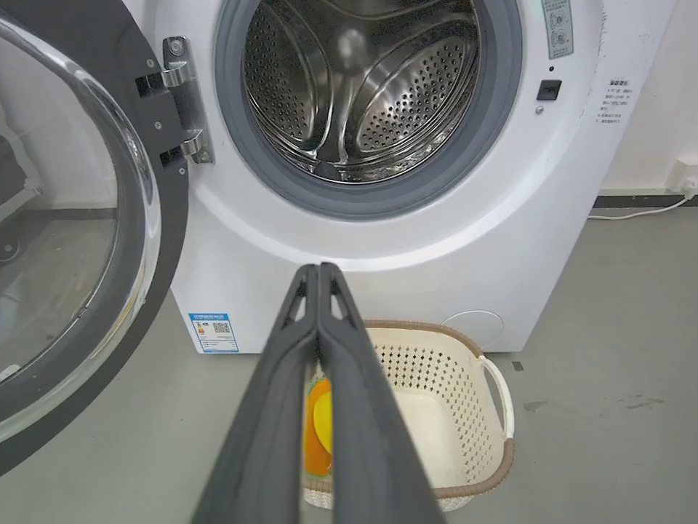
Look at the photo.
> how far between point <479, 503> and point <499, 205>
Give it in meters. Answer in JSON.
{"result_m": 0.416}
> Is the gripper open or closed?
The gripper looks closed, with its fingertips together.
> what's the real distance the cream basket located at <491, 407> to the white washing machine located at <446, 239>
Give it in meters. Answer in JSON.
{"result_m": 0.230}
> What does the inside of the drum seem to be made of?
It seems to be made of shiny metal.
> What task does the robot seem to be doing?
It seems to be moving items between the basket and the washing machine.
